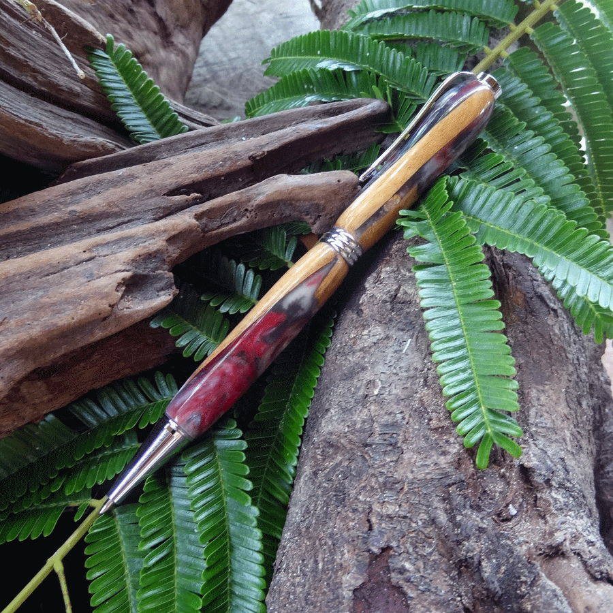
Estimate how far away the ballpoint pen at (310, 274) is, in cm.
16.7
